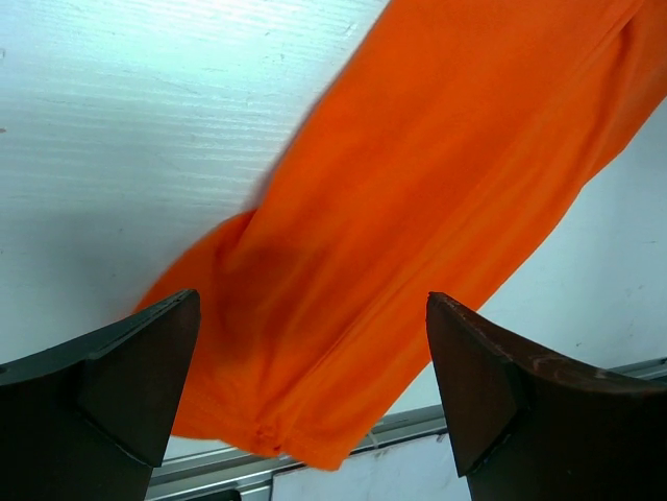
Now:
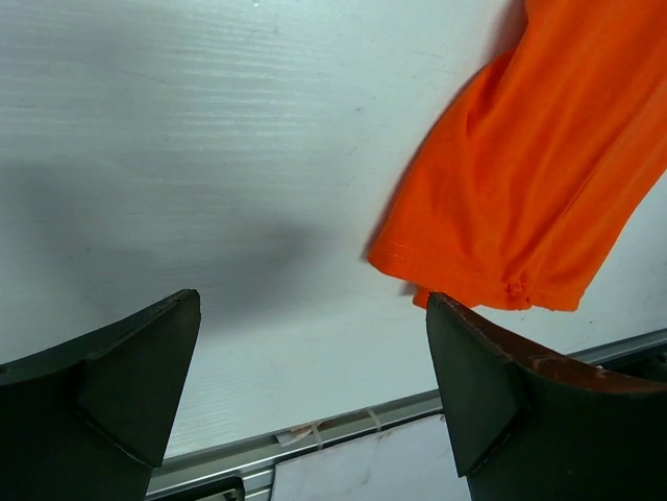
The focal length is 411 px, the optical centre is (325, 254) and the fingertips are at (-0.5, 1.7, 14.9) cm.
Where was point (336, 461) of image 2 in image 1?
[333, 475]
